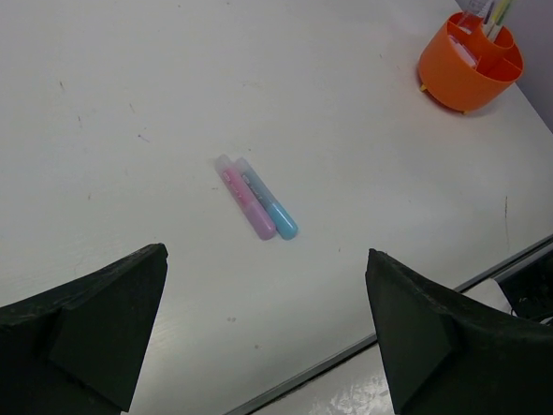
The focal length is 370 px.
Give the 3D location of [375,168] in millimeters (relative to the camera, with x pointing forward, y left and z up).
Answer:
(543, -147, 58)

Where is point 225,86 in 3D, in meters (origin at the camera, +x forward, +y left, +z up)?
(0.528, 0.073, 0.172)

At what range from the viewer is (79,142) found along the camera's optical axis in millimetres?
434

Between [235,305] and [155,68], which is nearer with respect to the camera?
[235,305]

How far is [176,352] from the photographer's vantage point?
14.71 inches

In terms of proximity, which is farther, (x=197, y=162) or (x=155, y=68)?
(x=155, y=68)

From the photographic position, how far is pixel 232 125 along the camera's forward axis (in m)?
0.50

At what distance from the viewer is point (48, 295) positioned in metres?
0.09

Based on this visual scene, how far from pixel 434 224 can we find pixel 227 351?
342 millimetres

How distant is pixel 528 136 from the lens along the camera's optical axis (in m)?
0.68

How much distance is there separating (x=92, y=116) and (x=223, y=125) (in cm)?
16.2

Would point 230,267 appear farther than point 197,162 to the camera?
No

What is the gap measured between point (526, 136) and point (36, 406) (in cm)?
80.8

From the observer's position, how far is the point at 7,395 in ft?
0.21

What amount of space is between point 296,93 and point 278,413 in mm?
429

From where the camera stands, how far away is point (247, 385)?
38.0 centimetres

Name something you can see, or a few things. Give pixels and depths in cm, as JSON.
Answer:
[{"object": "cup", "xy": [469, 66], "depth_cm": 55.3}, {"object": "pink marker", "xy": [245, 198], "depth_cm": 44.8}]

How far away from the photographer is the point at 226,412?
0.36m
